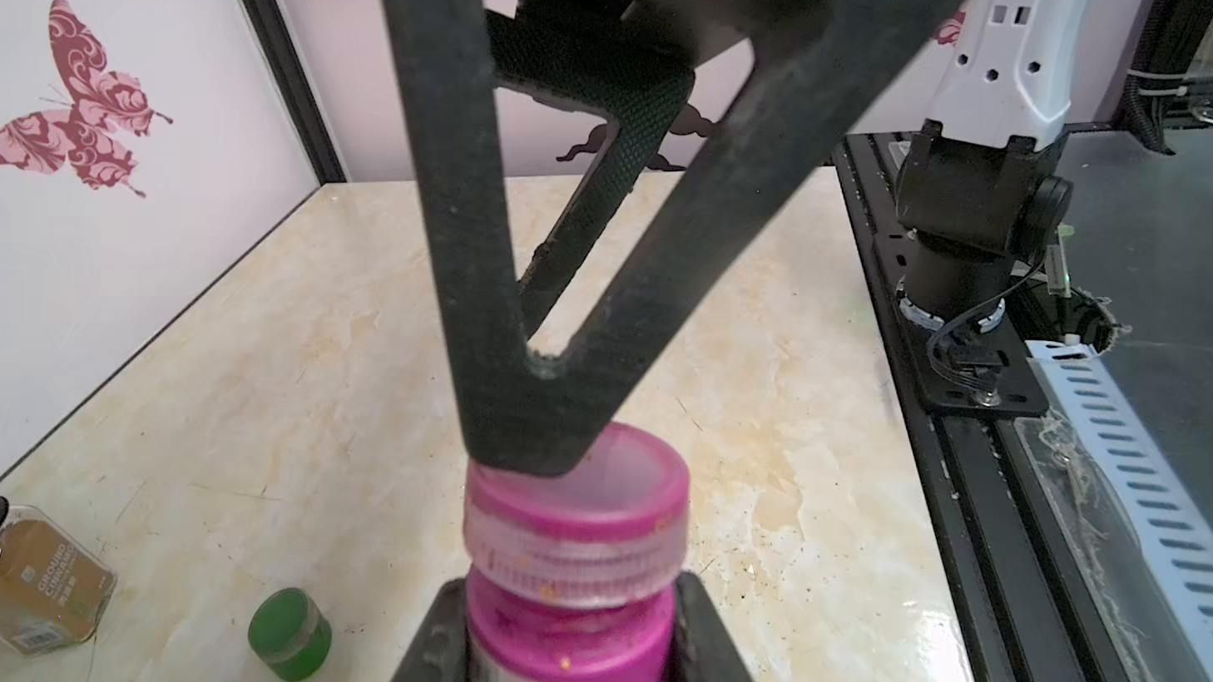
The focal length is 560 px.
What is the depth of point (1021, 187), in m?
0.334
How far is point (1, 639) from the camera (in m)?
0.331
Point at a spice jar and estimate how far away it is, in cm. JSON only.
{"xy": [7, 570], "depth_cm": 30.9}
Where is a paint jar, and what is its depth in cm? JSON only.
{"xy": [578, 542], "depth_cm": 7.0}
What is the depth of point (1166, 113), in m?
0.601
